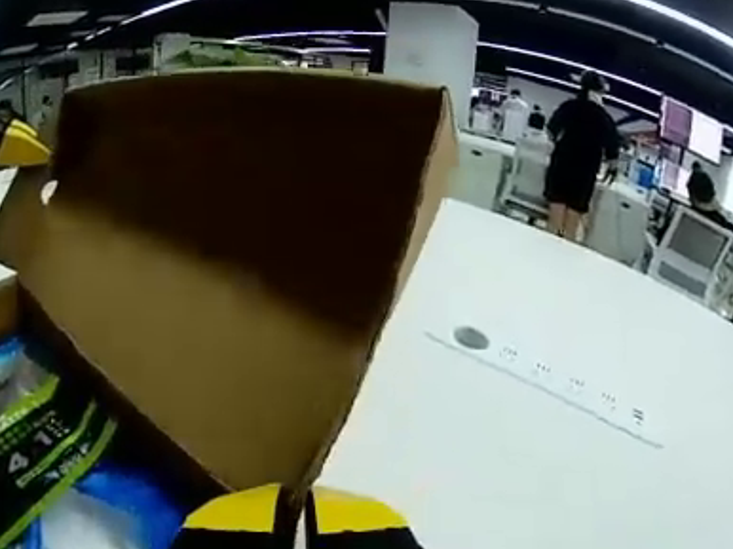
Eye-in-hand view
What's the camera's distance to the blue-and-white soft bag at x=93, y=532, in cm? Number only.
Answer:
12.4
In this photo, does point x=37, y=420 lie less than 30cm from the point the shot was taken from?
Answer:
yes
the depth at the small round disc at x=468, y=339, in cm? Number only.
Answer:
42.0
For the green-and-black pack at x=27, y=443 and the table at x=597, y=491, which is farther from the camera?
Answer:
table
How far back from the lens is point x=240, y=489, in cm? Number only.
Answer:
12.8
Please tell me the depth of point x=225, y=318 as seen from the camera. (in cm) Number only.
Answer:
16.1
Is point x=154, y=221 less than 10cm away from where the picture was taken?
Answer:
no
